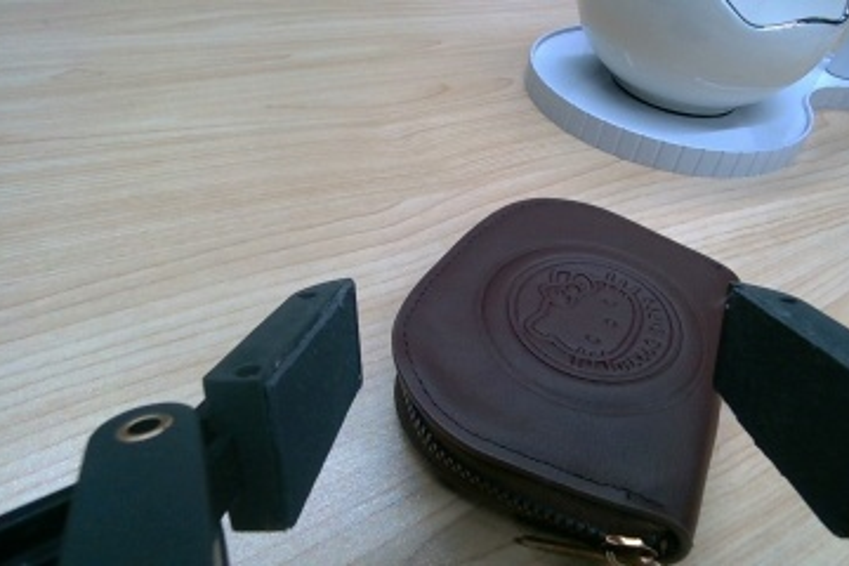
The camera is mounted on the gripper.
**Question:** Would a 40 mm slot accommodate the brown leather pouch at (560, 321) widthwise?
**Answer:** No

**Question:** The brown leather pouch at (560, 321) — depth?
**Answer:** About 14.1 cm from the camera.

